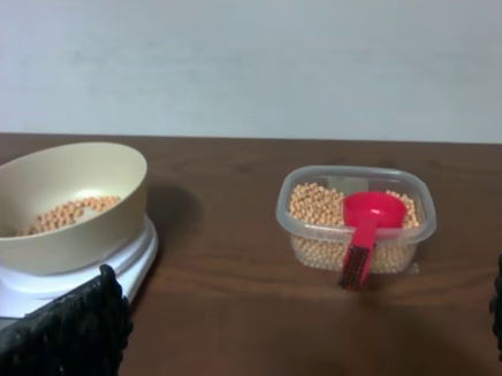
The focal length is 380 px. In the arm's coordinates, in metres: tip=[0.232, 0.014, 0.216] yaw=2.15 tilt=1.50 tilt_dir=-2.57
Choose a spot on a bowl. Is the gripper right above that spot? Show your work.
Bowl: at (51, 206)
Going straight down, the gripper lands: below the image
Offset right in the image ~ -0.282 m
Offset up in the image ~ 0.278 m
Image right, in the arm's axes = (cos(yaw), sin(yaw)) = (cos(2.15), sin(2.15)) = (-0.547, 0.837)
Image up, in the arm's axes = (-sin(yaw), cos(yaw)) = (-0.837, -0.547)
Move = offset right * image right + offset up * image up = -0.282 * (-0.547, 0.837) + 0.278 * (-0.837, -0.547) = (-0.078, -0.388) m
Target = tip + move = (0.232, 0.014) + (-0.078, -0.388) = (0.154, -0.374) m
Distance to move = sqrt((-0.078)**2 + (-0.388)**2) = 0.396 m
Lined up (within 0.02 m)? 0.396 >= 0.02, so no
